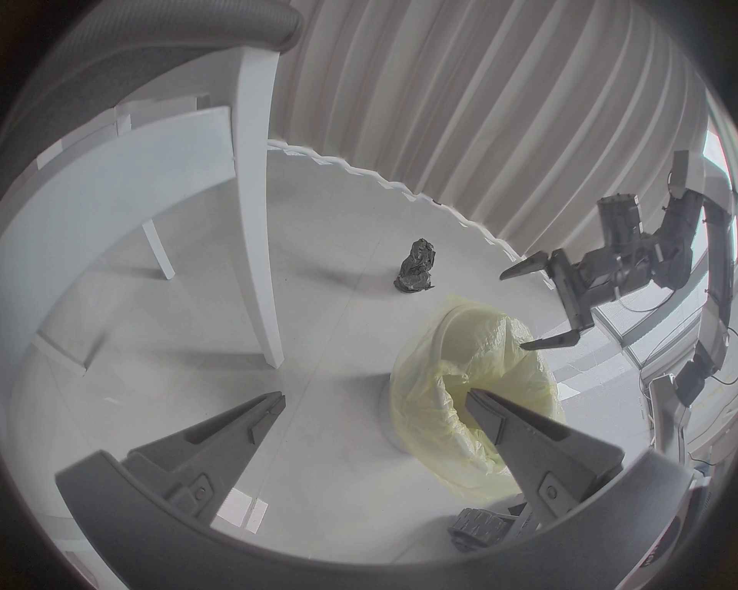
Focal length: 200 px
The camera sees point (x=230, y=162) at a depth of 0.08 metres.
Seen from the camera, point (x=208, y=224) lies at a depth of 0.51 metres.
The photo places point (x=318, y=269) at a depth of 0.54 metres.
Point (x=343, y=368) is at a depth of 0.40 metres.
